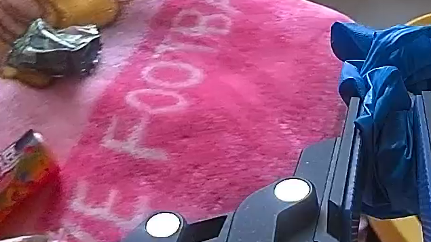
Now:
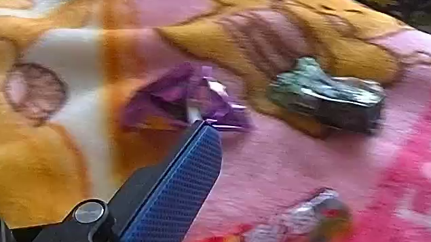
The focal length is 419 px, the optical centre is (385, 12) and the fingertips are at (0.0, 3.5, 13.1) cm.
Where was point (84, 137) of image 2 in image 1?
out of view
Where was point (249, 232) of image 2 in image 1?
out of view
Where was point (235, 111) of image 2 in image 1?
out of view
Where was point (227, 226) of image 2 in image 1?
out of view
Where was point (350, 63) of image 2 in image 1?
[74, 14]
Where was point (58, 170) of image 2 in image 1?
out of view
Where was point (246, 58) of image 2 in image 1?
out of view
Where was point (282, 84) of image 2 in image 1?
[15, 48]
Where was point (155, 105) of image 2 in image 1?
out of view
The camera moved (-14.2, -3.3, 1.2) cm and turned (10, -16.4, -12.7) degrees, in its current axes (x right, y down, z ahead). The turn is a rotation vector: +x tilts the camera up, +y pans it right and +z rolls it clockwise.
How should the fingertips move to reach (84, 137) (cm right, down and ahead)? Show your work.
In image 1: out of view, so can't triangulate
Depth by eye ≈ 19.4 cm
Right of the camera ≈ -18.0 cm
Down from the camera ≈ 7.5 cm
Offset = (right, down, depth) - fingertips = (-18.0, 7.5, 19.4) - (0.0, 3.5, 13.1) = (-18.0, 4.0, 6.3) cm
Between the fingers? no
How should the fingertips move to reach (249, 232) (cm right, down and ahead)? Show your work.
In image 1: out of view, so can't triangulate
Depth by eye ≈ 17.4 cm
Right of the camera ≈ -6.5 cm
Down from the camera ≈ 10.6 cm
Offset = (right, down, depth) - fingertips = (-6.5, 10.6, 17.4) - (0.0, 3.5, 13.1) = (-6.5, 7.1, 4.3) cm
Between the fingers? no
